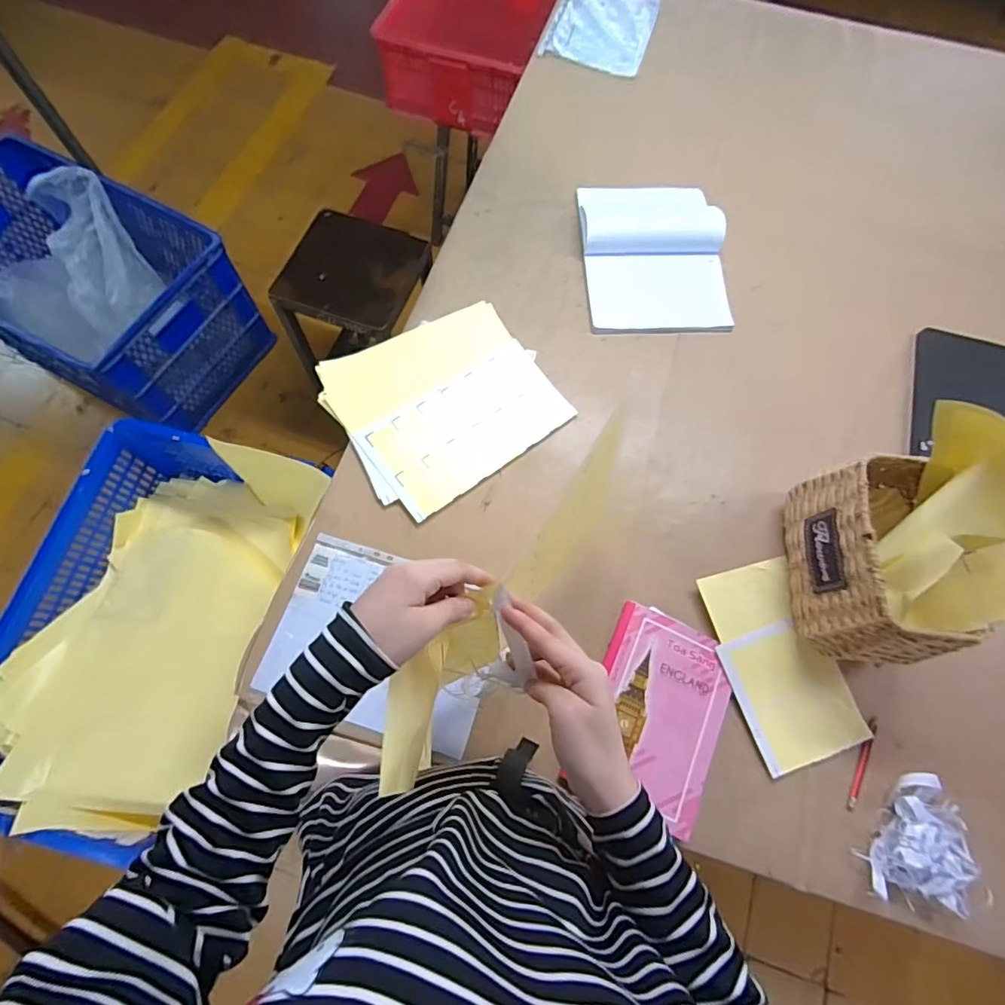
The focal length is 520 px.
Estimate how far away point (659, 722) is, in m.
0.699
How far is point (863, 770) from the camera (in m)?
0.698
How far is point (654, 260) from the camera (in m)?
0.950
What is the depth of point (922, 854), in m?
0.639
